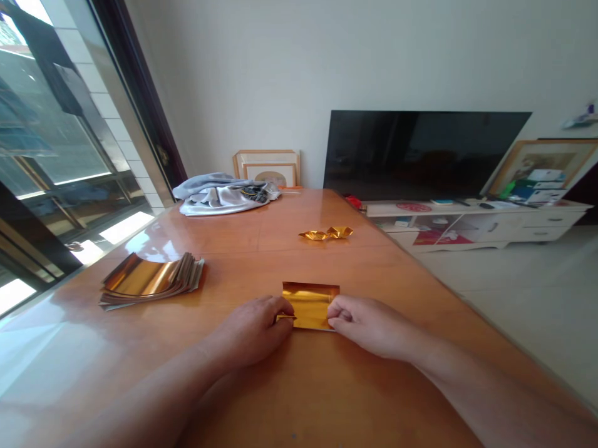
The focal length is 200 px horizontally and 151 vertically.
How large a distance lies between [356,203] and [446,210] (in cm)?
69.3

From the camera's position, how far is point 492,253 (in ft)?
6.384

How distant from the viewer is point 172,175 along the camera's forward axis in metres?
1.256

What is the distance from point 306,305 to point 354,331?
0.415ft

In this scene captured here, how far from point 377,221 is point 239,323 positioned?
4.897 feet

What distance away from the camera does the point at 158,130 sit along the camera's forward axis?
1.099 metres

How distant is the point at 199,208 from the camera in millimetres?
822

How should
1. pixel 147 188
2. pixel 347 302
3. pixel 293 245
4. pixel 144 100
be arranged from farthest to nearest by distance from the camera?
1. pixel 147 188
2. pixel 144 100
3. pixel 293 245
4. pixel 347 302

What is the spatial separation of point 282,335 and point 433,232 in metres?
2.205

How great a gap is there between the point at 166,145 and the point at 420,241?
2.110 meters

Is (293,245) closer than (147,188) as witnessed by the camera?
Yes

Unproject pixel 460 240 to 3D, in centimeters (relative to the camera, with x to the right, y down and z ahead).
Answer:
(139.0, 18.7, 176.9)

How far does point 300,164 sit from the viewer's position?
4.930ft

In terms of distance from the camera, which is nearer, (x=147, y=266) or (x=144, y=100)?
(x=147, y=266)

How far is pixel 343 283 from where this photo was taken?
415 millimetres

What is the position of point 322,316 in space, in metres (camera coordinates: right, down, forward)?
(0.040, 0.213, 0.339)

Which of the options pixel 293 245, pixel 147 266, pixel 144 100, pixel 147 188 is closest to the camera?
pixel 147 266

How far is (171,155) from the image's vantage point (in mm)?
1199

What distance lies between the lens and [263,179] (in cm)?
151.2

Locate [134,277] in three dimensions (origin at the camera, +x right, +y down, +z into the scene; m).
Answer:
(-0.310, 0.135, 0.361)

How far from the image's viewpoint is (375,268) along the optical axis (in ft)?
1.527

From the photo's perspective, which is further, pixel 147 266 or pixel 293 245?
pixel 293 245

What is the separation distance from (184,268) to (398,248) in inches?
20.92
